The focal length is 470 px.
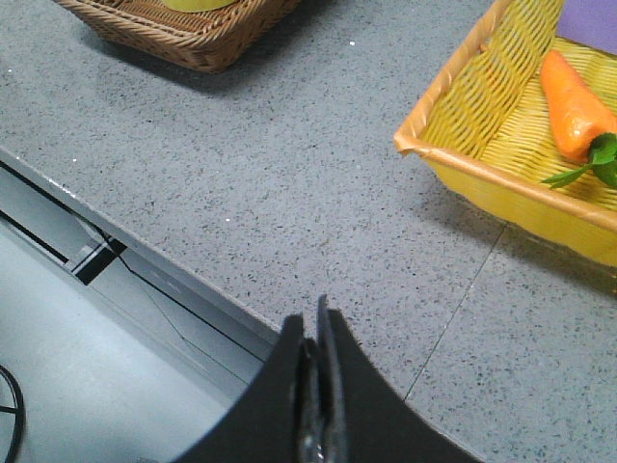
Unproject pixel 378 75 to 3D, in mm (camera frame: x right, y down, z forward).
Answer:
(70, -138, 456)

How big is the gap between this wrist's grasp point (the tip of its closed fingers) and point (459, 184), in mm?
213

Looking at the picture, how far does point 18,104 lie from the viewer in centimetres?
48.1

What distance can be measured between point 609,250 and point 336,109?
0.25 m

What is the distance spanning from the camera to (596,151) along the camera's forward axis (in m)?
0.31

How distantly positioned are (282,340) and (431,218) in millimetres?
274

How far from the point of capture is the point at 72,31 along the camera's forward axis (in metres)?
0.55

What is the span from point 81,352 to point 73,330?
73mm

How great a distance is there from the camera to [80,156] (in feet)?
1.40

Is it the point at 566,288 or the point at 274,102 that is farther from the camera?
the point at 274,102

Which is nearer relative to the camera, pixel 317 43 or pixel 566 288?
pixel 566 288

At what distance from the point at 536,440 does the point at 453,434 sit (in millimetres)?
44

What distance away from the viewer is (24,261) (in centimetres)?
139.4

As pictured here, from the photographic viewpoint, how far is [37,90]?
1.617 ft

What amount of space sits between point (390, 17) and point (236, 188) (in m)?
0.27

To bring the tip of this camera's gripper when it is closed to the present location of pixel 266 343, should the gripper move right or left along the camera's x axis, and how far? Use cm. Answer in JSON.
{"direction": "left", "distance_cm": 3.3}

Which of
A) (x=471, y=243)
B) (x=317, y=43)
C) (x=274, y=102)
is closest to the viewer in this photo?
(x=471, y=243)

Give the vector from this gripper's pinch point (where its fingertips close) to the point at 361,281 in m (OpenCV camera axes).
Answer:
(0.035, 0.010, 0.210)

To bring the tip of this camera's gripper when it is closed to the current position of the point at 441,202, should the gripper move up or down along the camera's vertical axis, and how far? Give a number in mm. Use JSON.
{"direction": "up", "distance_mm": 46}

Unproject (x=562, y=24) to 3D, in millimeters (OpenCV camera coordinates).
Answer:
(236, -179, 439)

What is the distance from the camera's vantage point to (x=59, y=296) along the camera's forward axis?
1314mm

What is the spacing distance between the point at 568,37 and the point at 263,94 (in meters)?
0.29

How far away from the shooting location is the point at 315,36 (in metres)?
0.50

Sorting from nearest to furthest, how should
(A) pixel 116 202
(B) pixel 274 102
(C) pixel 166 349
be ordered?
(A) pixel 116 202 < (B) pixel 274 102 < (C) pixel 166 349

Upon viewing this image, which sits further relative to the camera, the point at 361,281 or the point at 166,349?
the point at 166,349

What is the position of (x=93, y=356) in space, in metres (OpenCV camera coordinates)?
(-0.532, 0.340, 1.198)

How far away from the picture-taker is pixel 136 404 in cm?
111.6
